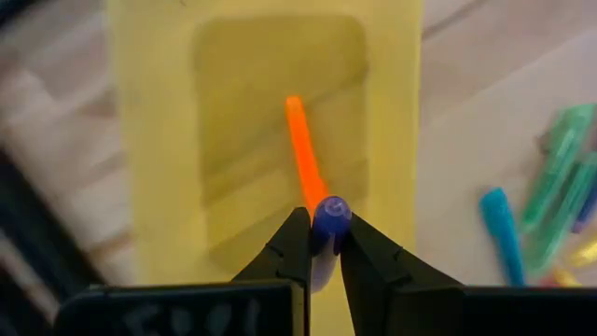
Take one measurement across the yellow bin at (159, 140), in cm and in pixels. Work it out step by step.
Actual span ≈ 18.7 cm
Edges: (126, 141), (416, 141)
Span in the image = 416 − 126 = 290 px
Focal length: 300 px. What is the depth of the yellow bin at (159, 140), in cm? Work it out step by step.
Depth = focal length × actual span ÷ span in the image = 300 × 18.7 ÷ 290 = 19.3 cm
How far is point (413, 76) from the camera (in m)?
0.19
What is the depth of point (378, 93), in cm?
18.8
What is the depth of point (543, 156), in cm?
19.1
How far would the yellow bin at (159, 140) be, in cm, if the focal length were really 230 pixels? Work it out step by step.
Depth = focal length × actual span ÷ span in the image = 230 × 18.7 ÷ 290 = 14.8 cm
